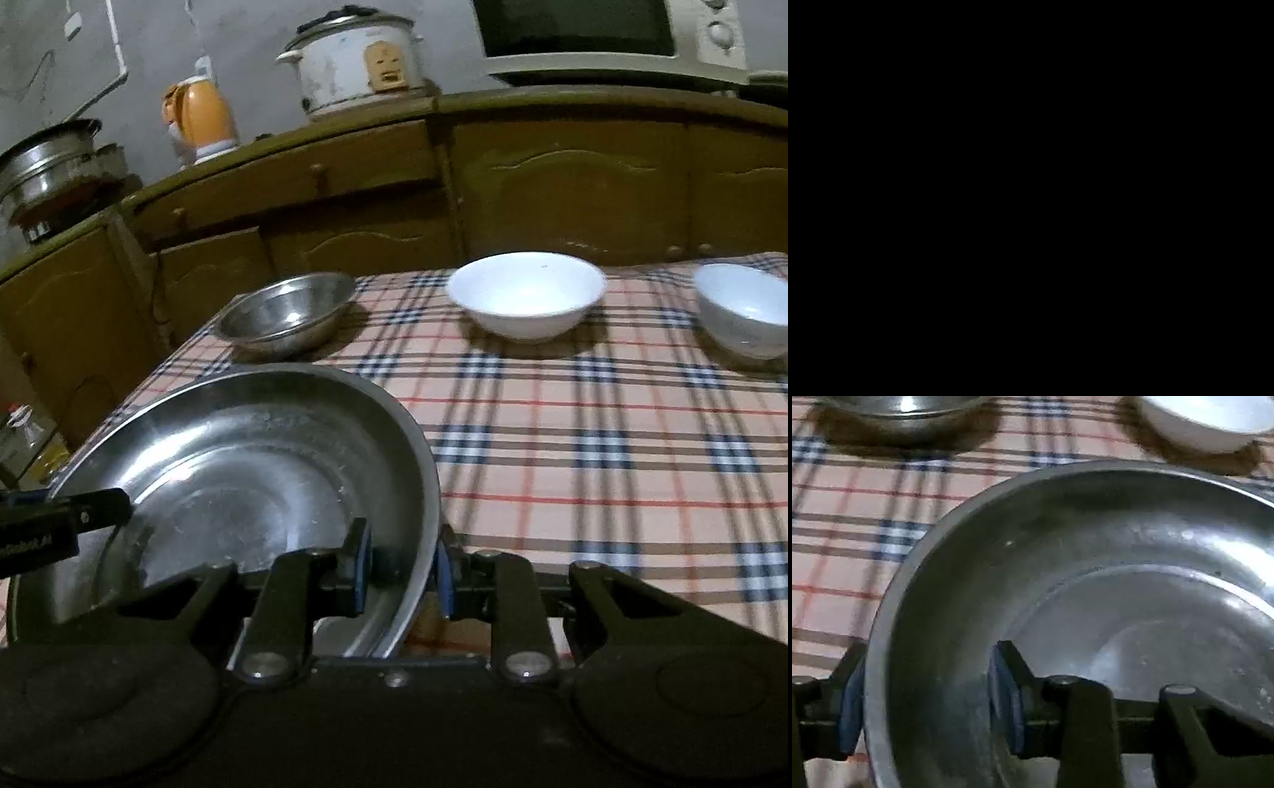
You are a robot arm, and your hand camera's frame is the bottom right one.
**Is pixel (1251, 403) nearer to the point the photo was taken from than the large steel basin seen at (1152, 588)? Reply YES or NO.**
NO

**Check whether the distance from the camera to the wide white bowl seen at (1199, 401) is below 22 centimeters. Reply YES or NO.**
NO

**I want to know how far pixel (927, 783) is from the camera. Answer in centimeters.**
13.4 centimeters

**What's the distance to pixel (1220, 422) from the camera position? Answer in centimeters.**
48.7 centimeters

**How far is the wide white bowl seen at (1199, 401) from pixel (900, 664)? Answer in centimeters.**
45.4 centimeters

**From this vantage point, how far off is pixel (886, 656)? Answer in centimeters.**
13.7 centimeters

